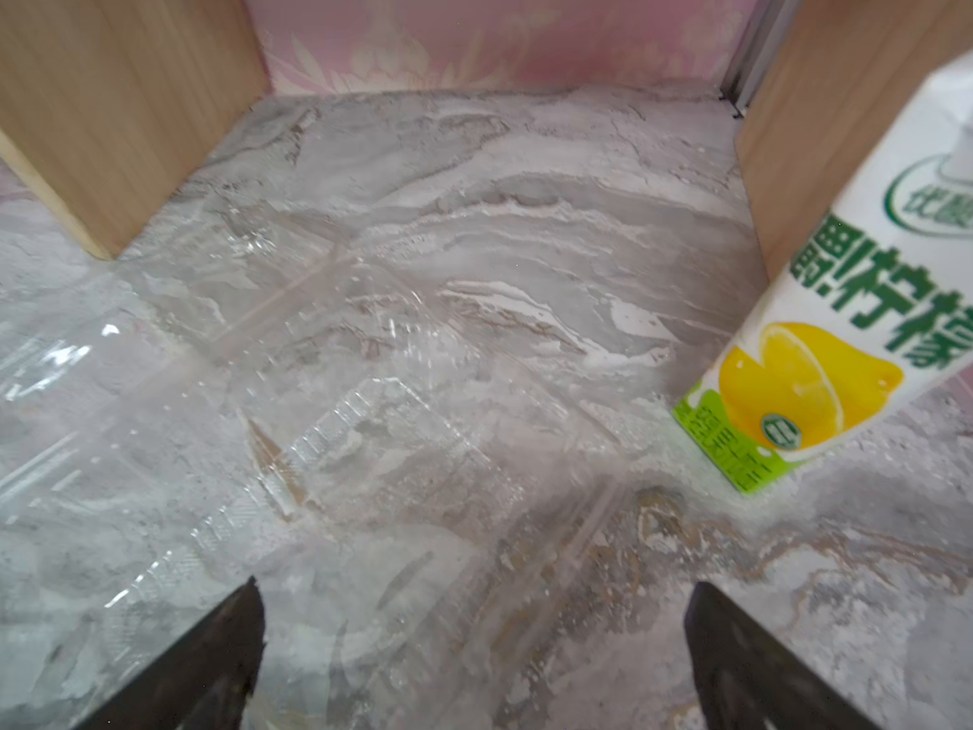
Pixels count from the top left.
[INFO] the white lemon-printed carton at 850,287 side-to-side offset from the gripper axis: right 10.2 centimeters
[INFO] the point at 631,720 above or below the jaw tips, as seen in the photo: below
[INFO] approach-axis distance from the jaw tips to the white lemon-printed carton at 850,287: 5.0 centimeters
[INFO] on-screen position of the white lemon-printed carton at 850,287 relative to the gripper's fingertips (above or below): above
